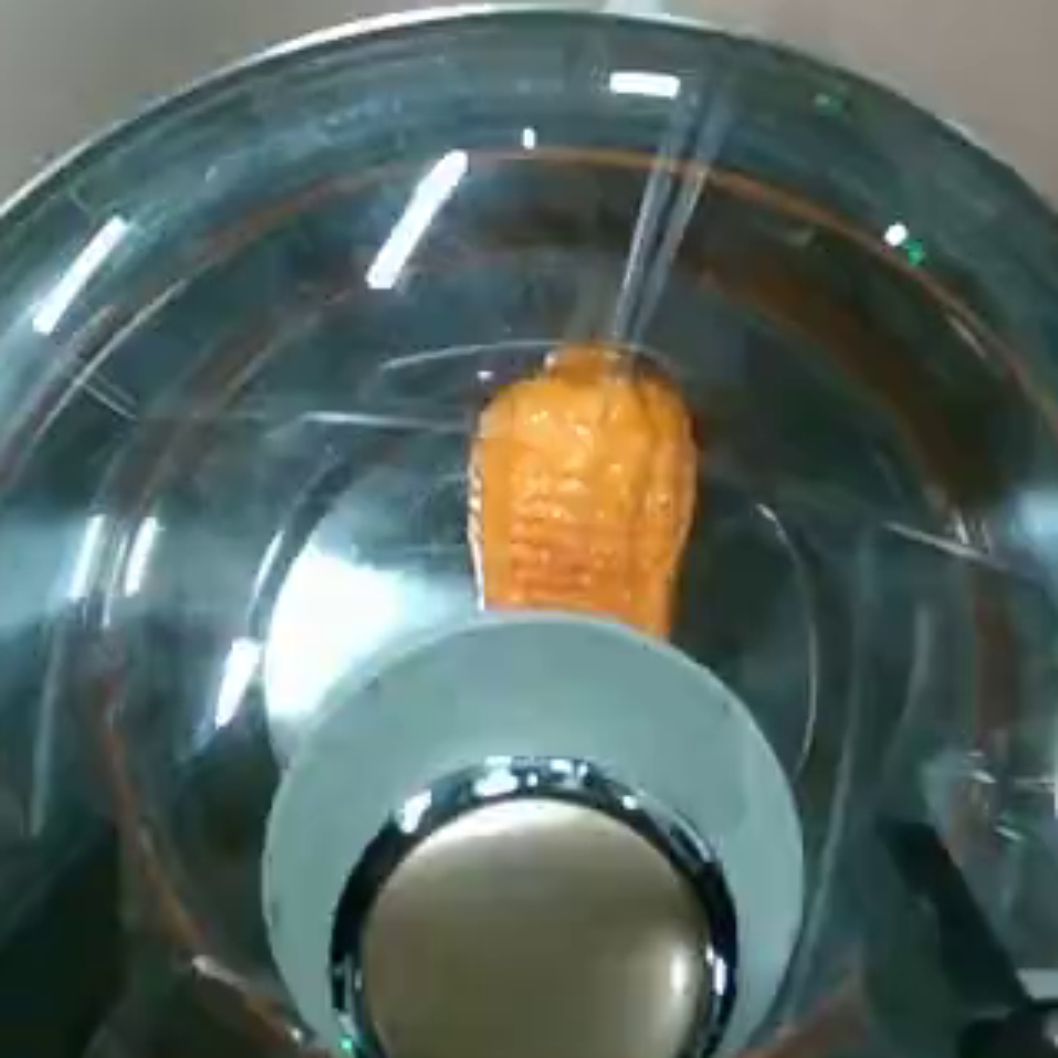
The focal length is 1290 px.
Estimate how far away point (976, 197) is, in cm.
18.8
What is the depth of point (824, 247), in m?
0.196
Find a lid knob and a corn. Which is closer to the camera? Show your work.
Lid knob: at (535, 917), depth ≈ 11.8 cm
Corn: at (578, 485), depth ≈ 21.7 cm
Comparison: 11.8 < 21.7
Answer: lid knob
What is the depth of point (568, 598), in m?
0.212
